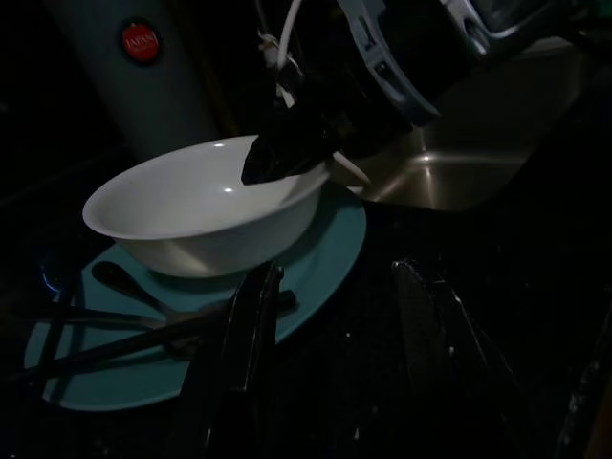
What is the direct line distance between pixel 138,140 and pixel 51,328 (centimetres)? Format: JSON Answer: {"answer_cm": 28.1}
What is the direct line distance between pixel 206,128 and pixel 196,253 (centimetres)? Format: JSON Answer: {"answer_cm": 32.5}
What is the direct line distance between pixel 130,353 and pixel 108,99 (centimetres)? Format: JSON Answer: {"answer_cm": 34.5}
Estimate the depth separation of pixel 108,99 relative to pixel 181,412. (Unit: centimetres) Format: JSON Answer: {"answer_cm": 36.4}
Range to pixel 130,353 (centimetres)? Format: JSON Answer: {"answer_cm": 18.2}
